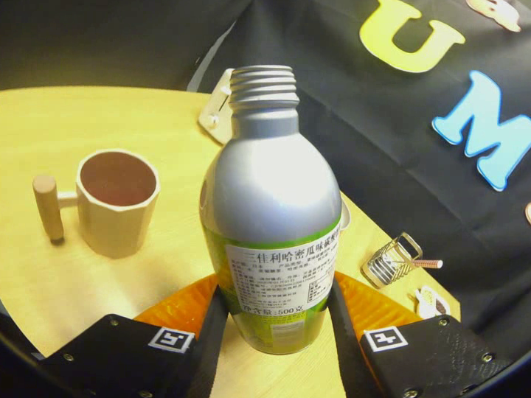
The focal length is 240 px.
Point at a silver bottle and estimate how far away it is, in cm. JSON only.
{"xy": [271, 198], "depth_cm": 8.0}
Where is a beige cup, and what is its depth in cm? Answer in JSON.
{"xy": [113, 198], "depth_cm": 24.2}
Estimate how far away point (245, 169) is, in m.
0.08
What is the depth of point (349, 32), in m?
0.64
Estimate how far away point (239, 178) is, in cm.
8.3
